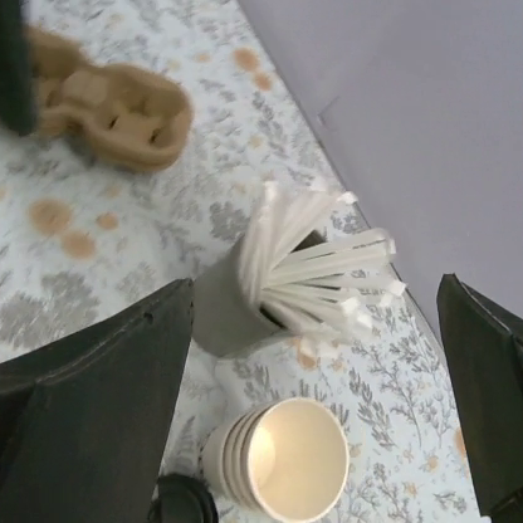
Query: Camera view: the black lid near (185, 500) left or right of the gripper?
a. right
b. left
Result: b. left
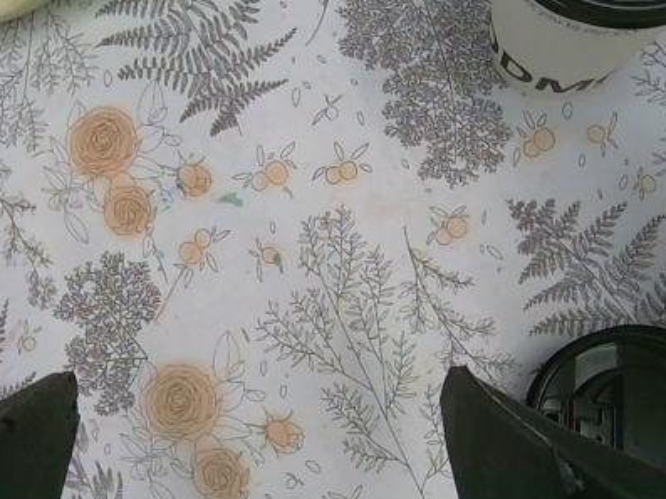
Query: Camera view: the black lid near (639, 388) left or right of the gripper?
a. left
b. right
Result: b. right
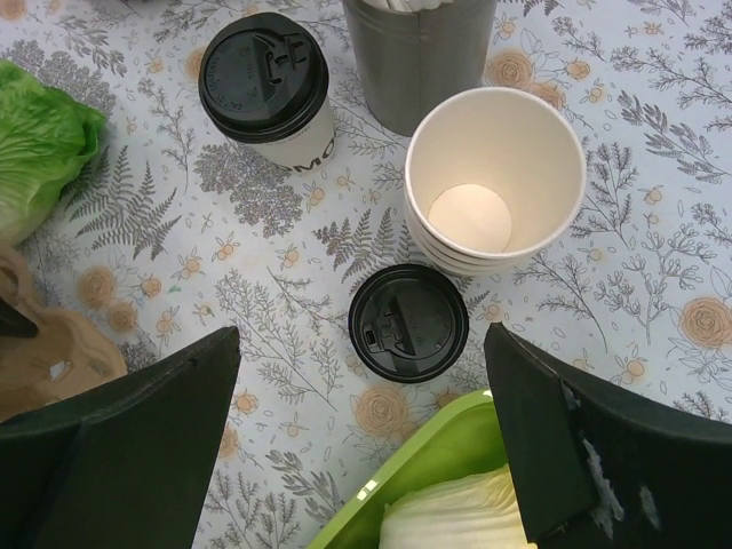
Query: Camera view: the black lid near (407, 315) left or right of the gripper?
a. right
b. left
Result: a. right
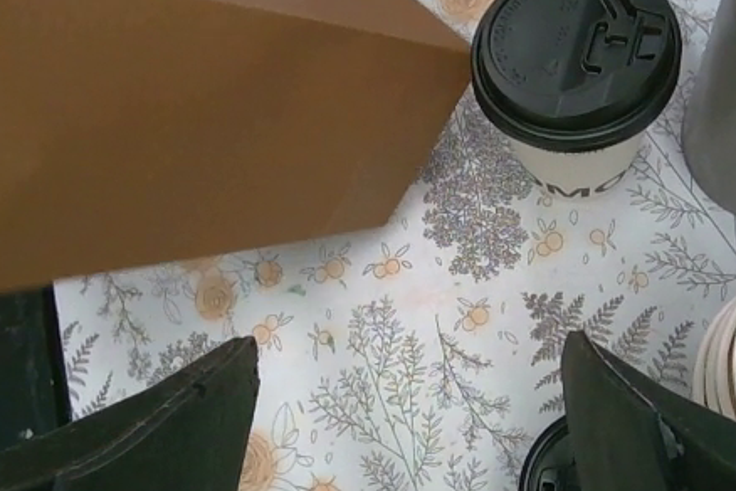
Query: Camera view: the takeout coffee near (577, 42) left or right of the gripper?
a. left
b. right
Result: b. right
